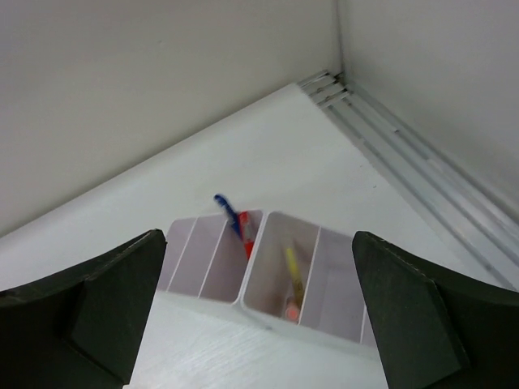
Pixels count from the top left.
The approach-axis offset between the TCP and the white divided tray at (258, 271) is 5.4 cm.
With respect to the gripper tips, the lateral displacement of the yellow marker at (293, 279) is 3.9 cm to the right.
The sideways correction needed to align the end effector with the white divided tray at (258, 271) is 0.1 cm to the right.
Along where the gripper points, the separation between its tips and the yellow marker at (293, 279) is 7.3 cm.
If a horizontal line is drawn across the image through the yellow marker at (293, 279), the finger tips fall above it.
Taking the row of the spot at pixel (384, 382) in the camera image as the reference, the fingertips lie above it.
